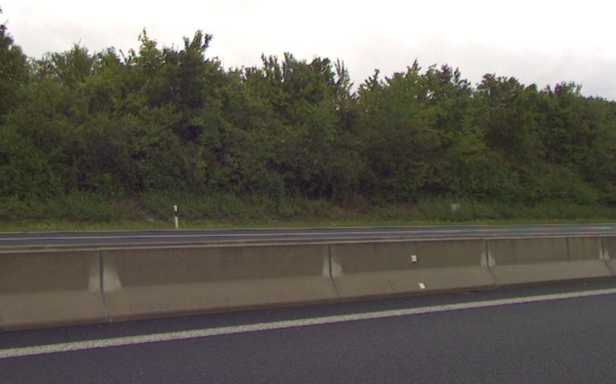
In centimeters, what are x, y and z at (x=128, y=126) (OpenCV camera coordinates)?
(-954, -341, 3457)

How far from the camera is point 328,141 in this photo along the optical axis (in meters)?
45.7

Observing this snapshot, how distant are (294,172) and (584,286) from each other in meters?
30.9

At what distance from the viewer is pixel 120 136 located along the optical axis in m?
33.5

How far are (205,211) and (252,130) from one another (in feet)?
24.1

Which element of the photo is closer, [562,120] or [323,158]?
[323,158]

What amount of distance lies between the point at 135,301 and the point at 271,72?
132 feet

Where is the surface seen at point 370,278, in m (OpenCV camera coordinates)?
(0.88, 1.22, 10.15)

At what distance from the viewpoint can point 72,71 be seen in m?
36.2

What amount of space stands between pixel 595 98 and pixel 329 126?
40205mm

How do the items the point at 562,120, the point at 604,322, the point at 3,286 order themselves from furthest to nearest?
the point at 562,120 → the point at 604,322 → the point at 3,286

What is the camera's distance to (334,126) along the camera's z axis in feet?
156

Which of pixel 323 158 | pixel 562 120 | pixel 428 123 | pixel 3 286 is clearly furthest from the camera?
pixel 562 120

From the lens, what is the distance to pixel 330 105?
47.8m

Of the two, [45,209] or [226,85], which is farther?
[226,85]

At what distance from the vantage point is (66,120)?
31.5 meters

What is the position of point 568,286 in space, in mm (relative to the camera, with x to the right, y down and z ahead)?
(4136, 1489, 11784)

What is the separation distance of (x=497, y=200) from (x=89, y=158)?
114ft

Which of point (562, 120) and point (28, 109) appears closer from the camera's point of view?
point (28, 109)

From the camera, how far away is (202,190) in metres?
36.5

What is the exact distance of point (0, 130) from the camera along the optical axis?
30.7 metres

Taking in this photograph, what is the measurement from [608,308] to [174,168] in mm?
28050

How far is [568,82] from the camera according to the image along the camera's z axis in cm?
7521
